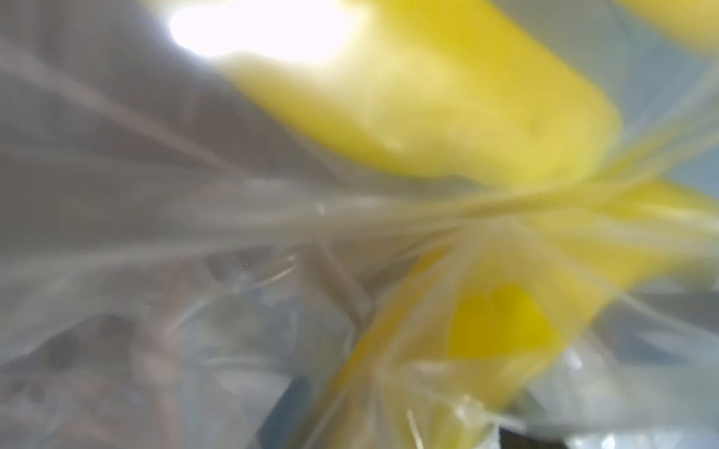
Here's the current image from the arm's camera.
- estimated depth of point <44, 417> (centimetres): 9.8
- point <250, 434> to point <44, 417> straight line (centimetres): 4.1
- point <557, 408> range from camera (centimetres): 10.7
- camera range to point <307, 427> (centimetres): 9.4
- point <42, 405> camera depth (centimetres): 9.7
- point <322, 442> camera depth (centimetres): 9.4
